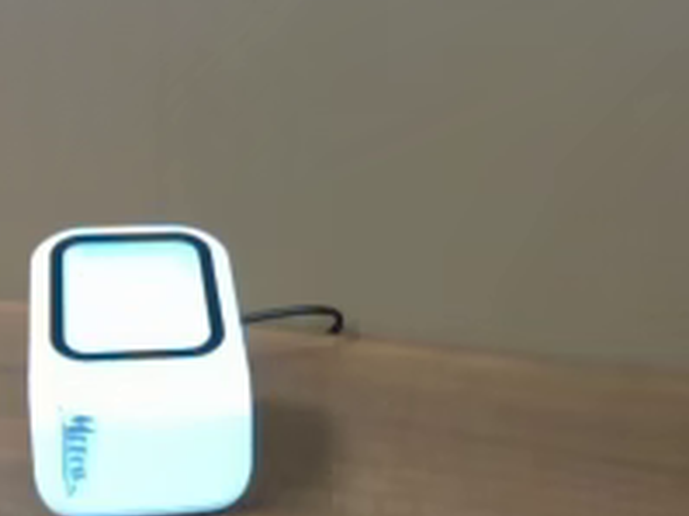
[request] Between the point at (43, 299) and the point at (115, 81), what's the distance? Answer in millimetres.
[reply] 181
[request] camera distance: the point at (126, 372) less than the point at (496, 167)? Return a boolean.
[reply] True
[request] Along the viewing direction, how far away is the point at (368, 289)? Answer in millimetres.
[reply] 633
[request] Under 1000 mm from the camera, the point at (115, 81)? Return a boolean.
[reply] True
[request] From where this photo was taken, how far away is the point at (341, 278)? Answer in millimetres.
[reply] 635
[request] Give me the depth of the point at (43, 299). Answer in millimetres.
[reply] 479
